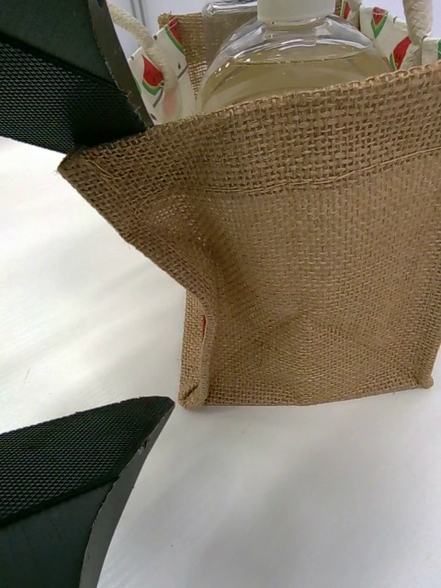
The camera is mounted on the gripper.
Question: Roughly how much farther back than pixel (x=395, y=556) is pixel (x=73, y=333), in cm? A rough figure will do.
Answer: Relative to the camera, pixel (x=73, y=333) is deeper than pixel (x=395, y=556) by 11 cm.

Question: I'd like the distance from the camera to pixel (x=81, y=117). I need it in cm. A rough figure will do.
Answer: The camera sees pixel (x=81, y=117) at a depth of 10 cm.

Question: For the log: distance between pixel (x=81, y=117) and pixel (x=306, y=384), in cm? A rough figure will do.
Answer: Pixel (x=306, y=384) lies at a distance from pixel (x=81, y=117) of about 16 cm.

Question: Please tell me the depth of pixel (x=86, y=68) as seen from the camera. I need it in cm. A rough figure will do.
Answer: The z-distance from the camera to pixel (x=86, y=68) is 8 cm.

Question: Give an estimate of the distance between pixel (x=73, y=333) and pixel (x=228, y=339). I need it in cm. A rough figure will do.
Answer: Straight-line distance, pixel (x=73, y=333) to pixel (x=228, y=339): 13 cm.

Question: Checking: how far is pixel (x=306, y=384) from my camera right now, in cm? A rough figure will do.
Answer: Pixel (x=306, y=384) has a depth from the camera of 19 cm.

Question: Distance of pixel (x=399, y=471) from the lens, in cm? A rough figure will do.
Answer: The distance between the camera and pixel (x=399, y=471) comes out to 17 cm.

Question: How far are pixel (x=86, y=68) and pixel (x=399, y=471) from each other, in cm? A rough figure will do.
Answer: From pixel (x=86, y=68) to pixel (x=399, y=471) it is 19 cm.

